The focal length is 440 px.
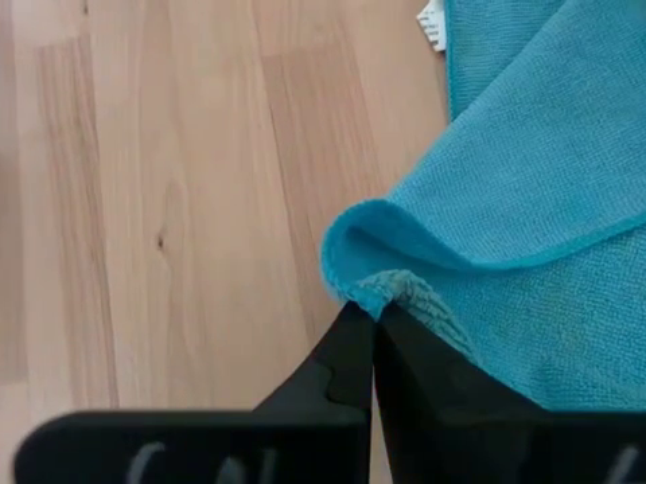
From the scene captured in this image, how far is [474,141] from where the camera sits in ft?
0.629

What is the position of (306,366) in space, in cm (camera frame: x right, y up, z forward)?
(-0.3, -2.0, 6.9)

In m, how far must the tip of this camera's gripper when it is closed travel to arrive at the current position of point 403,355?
0.037

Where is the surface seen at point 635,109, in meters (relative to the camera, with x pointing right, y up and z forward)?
(0.138, 0.058, 0.185)

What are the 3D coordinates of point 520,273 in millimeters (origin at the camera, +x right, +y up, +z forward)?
(84, -13, 181)

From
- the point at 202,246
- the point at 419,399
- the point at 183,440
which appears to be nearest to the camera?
the point at 183,440

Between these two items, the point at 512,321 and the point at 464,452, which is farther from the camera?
the point at 512,321

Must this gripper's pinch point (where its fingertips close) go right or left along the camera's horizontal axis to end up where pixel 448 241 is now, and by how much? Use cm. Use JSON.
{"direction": "right", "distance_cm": 4.0}

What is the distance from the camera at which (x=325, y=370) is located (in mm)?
67

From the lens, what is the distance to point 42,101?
9.82 inches

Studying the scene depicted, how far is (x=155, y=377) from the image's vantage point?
8.34 inches

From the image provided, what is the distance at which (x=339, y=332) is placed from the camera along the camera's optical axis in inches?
3.19

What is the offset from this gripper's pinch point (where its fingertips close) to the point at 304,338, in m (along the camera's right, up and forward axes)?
(-0.022, -0.026, 0.091)

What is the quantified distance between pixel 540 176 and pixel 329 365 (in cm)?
15.8

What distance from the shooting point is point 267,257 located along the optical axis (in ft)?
0.687

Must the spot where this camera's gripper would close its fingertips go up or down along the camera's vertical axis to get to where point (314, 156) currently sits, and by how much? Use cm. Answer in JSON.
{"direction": "up", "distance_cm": 5.9}

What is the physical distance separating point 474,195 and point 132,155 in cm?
17.4

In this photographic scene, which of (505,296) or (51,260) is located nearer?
(505,296)

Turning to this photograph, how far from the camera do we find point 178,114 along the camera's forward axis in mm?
230

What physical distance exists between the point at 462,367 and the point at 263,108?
18.5 cm

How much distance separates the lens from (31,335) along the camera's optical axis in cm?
22.9

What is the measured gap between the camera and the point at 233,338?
0.679ft

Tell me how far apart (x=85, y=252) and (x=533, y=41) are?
0.243 metres

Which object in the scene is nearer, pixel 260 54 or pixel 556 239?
pixel 556 239

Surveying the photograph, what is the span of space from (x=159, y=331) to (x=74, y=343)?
47mm

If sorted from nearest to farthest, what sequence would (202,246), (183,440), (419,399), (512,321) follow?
1. (183,440)
2. (419,399)
3. (512,321)
4. (202,246)

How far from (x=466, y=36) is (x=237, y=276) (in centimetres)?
15.9
